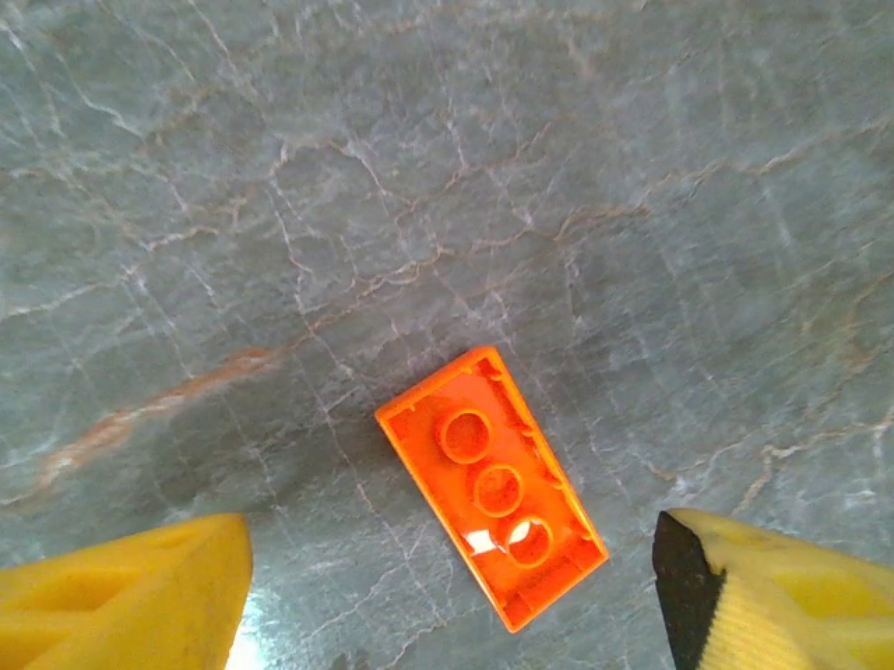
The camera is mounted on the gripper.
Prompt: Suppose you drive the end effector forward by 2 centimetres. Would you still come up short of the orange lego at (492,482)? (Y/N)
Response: Y

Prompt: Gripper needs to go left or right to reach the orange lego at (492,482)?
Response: right

